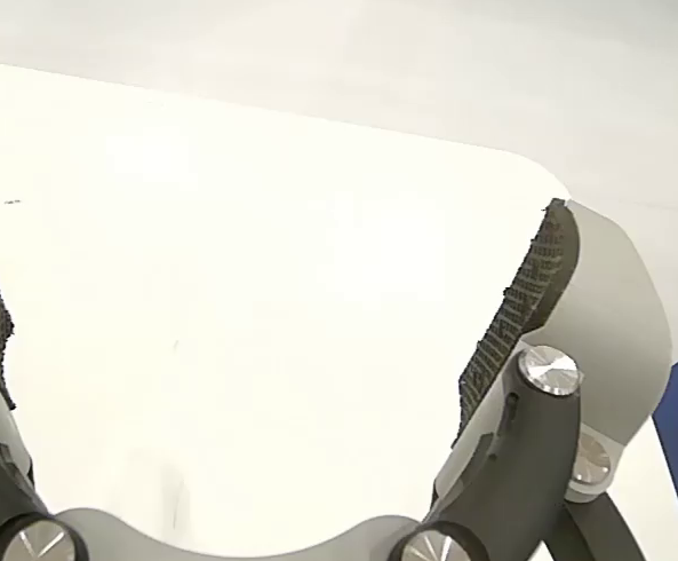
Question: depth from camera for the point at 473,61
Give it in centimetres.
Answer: 174.6 centimetres.

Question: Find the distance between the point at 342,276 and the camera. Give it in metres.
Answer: 0.390 metres.

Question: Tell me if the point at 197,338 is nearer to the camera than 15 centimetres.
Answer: No.

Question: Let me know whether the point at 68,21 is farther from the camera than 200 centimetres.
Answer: No.

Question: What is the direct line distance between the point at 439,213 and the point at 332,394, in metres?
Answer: 0.177 metres.

